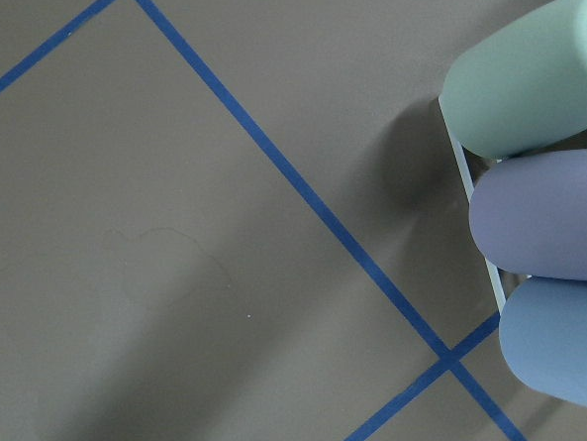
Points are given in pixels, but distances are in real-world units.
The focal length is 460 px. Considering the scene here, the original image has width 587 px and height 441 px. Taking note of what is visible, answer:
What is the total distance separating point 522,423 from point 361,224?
195mm

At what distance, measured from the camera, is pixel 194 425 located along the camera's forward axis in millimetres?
352

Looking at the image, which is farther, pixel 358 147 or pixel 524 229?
pixel 358 147

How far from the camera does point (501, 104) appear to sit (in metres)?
0.259

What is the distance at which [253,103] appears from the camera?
0.369 metres

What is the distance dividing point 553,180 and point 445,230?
121mm

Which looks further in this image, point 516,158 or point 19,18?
point 19,18

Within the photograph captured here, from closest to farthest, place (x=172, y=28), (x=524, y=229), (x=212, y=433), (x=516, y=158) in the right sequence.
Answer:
(x=524, y=229) → (x=516, y=158) → (x=212, y=433) → (x=172, y=28)

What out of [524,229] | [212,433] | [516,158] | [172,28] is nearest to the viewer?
[524,229]

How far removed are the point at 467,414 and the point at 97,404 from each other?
287mm

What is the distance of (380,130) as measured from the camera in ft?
1.201

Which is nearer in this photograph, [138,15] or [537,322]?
[537,322]

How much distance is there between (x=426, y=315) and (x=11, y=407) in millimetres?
335

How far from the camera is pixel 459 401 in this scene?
0.351 meters

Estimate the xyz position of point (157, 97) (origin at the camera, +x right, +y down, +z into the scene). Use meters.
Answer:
(-0.110, -0.100, 0.371)

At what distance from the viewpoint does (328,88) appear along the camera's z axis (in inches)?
14.53

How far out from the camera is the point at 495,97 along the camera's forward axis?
0.854ft

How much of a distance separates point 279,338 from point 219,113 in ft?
0.609

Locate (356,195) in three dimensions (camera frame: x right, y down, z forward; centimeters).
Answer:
(5.0, -2.0, 36.3)

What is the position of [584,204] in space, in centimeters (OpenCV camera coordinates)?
(14.2, -0.8, 22.4)

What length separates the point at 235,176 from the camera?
1.199 ft

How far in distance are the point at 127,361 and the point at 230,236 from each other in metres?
0.127

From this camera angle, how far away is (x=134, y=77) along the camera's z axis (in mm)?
372
